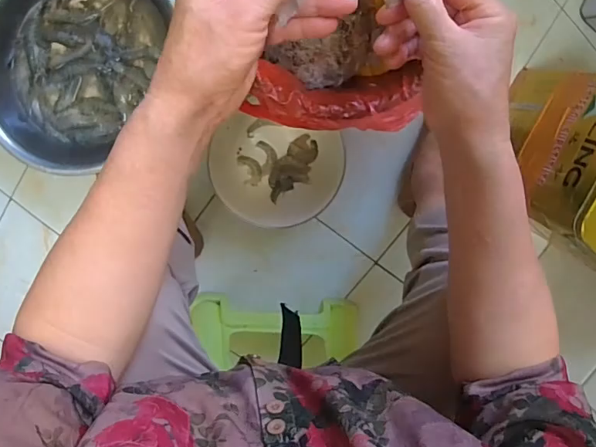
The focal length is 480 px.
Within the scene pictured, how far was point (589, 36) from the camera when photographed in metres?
0.75

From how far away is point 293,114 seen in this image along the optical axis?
461 millimetres

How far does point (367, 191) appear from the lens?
2.608 ft

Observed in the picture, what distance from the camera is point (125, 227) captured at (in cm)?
27.2

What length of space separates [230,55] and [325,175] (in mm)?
539

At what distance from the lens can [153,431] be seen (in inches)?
9.97

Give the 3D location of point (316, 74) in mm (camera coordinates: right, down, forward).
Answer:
(25, -187, 581)

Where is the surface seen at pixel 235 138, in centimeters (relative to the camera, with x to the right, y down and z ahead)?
(-9.7, -13.4, 73.8)

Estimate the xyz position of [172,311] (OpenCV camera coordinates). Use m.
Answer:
(-0.113, 0.081, 0.417)

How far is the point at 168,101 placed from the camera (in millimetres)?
248

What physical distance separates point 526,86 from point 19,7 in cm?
83.0

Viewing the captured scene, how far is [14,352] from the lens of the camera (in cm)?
27.1

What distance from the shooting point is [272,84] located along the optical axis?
17.65 inches

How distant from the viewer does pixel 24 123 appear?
652 mm
